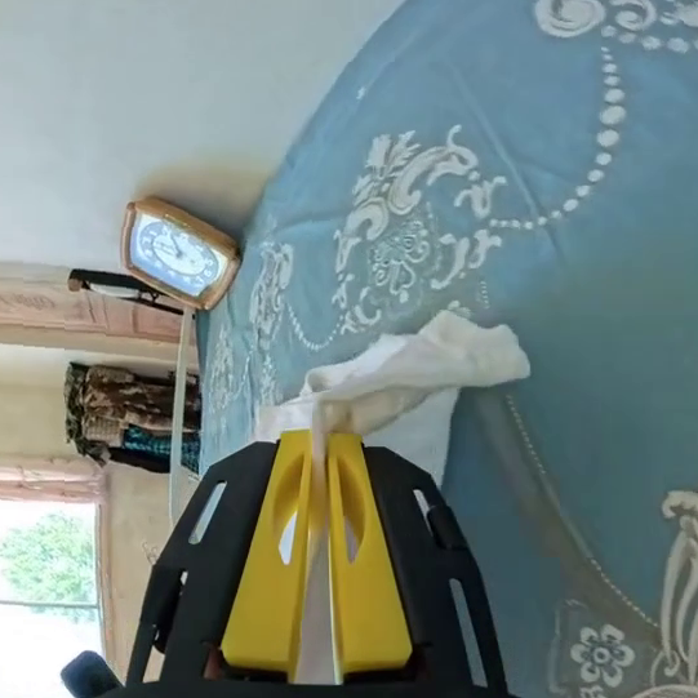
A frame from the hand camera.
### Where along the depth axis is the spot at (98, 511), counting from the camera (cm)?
approx. 258.8 cm

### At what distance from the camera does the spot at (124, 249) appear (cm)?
approx. 111.4 cm

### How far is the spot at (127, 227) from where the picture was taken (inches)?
approx. 39.9 in

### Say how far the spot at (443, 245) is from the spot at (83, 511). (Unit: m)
approx. 3.734 m

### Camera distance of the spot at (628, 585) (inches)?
approx. 5.8 in

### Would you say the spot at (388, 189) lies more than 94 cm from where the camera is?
no

